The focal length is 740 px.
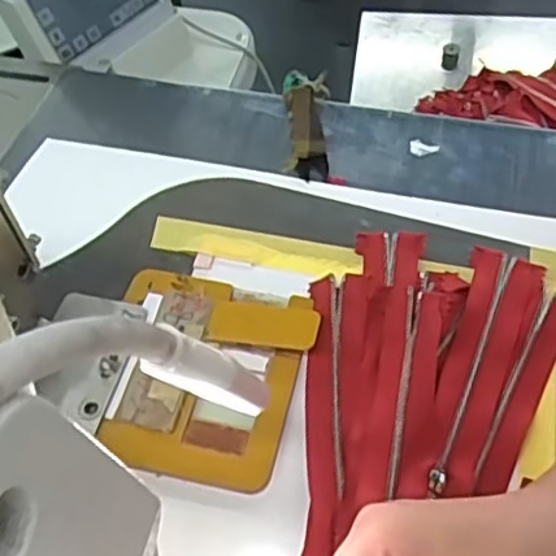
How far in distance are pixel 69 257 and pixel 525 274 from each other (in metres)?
0.275

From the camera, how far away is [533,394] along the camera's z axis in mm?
392

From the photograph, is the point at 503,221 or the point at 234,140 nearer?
the point at 503,221

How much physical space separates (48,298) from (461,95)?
0.611m

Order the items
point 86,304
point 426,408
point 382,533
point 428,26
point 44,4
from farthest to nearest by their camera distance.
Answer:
point 428,26
point 44,4
point 86,304
point 426,408
point 382,533

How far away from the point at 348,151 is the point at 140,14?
350 millimetres

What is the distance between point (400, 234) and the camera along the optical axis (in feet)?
1.472

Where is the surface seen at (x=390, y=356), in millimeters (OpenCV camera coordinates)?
(60, 41, 396)

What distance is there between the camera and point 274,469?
377 mm

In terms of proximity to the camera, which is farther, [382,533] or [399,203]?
[399,203]

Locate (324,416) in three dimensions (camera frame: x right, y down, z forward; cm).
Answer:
(2.4, 7.1, 39.1)

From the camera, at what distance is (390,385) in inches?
15.37

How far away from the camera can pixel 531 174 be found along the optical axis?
1.557ft

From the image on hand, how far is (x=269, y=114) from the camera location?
1.771ft

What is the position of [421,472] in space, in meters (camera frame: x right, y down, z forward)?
(0.070, 0.093, 0.365)

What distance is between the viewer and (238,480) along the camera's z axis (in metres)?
0.374

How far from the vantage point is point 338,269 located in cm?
44.8

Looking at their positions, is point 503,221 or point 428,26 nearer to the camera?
point 503,221

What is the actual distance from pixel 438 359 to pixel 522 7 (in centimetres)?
238.5

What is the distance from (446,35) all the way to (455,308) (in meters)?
0.716

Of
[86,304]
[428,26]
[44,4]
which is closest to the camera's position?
[86,304]

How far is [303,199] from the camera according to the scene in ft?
1.587

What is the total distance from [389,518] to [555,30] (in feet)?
3.049
